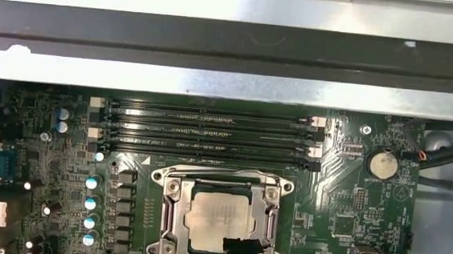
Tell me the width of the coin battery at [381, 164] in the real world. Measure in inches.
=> 0.9 inches
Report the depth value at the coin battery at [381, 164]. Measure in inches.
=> 9.0 inches
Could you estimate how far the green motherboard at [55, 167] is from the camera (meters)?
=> 0.231 meters
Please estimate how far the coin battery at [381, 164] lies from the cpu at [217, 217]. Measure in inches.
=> 4.9 inches
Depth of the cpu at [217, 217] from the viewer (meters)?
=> 0.227 meters
